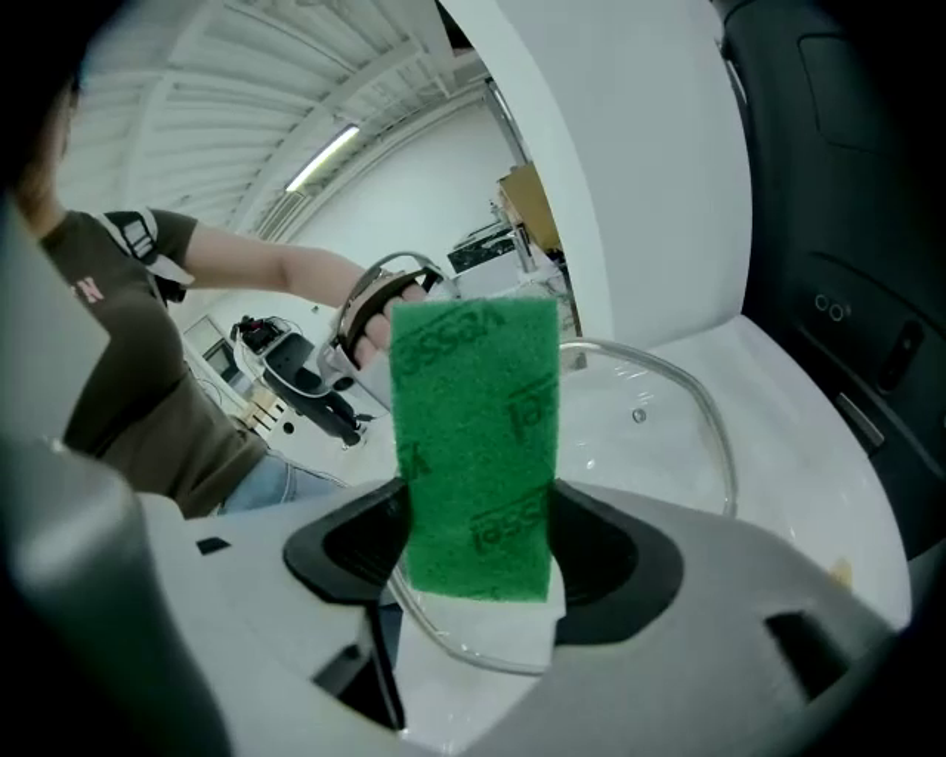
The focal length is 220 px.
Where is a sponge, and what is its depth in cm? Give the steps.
Position in the image: (475, 367)
Edge pixels: (396, 450), (555, 450)
Size in pixels = 555 − 396 = 159 px
Real size ≈ 6.1 cm
Distance from the camera = focal length × real size ÷ size in pixels = 220 × 6.1 ÷ 159 = 8.4 cm
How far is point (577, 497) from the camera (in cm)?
6.7
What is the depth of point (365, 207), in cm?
279.5
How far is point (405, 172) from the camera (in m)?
2.501
